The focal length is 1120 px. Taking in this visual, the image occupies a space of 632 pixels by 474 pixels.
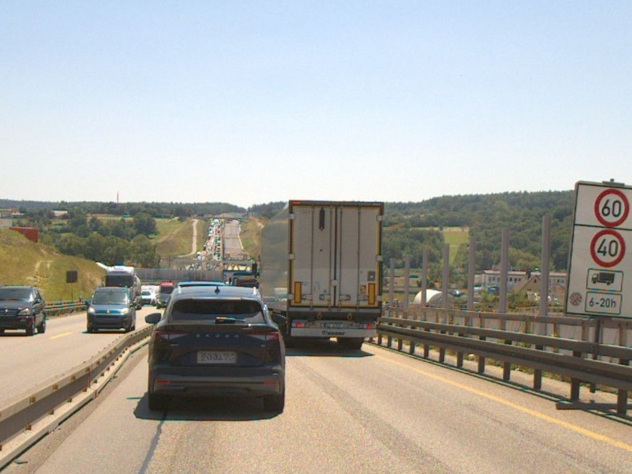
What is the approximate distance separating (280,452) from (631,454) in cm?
359

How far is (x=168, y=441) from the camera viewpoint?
37.8 ft

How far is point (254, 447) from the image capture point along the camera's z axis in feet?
37.0

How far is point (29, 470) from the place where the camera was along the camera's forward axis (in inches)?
369

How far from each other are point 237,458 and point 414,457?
5.75ft

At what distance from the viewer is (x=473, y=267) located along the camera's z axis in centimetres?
4554

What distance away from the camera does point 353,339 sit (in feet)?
108

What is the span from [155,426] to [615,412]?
671cm

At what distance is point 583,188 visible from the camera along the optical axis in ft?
58.1

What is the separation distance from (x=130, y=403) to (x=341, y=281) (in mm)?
15323

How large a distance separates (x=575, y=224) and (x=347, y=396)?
4372 millimetres

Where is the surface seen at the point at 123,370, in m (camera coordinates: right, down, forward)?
(-3.85, 2.55, 22.12)

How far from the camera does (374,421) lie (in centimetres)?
1380

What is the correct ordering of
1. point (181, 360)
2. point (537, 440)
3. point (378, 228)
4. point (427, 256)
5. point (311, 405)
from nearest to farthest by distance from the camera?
point (537, 440) < point (181, 360) < point (311, 405) < point (378, 228) < point (427, 256)

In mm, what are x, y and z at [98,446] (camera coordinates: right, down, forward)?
(-2197, 2010, 11066)

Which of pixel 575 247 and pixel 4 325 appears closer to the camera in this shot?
pixel 575 247

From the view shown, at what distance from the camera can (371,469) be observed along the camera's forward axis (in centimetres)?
1002

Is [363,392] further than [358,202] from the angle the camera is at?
No

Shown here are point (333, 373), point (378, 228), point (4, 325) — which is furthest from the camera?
point (4, 325)

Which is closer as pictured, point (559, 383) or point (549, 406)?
point (549, 406)

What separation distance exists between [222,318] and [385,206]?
17.2 m

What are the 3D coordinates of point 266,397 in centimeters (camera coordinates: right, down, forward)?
(-63, 197, 1424)

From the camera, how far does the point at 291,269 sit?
29.9m
